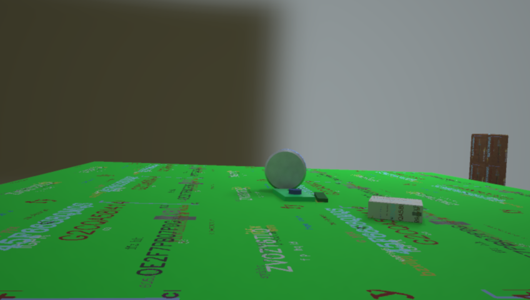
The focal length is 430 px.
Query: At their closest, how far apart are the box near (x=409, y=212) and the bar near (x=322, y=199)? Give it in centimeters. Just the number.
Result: 8.9
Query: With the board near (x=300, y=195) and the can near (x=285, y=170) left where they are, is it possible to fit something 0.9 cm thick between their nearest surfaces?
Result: Yes.
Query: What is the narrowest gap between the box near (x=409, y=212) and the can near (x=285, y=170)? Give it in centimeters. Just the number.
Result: 20.6
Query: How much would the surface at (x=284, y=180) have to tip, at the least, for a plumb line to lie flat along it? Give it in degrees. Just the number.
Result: 0
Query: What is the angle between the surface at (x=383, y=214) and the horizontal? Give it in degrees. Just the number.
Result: 90
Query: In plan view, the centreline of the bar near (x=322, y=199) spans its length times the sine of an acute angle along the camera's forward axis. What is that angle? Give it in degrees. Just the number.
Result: 88
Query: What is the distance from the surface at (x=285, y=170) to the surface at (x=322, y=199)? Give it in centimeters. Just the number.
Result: 13.9
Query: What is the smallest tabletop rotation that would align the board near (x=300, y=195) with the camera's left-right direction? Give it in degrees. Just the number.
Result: 79
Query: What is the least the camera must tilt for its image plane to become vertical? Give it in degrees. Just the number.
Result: 2
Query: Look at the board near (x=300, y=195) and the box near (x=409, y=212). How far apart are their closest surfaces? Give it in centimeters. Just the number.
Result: 10.7
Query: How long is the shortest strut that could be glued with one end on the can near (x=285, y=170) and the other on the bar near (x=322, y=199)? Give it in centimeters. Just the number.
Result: 4.4
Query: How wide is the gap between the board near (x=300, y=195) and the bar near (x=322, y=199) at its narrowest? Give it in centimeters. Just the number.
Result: 0.4
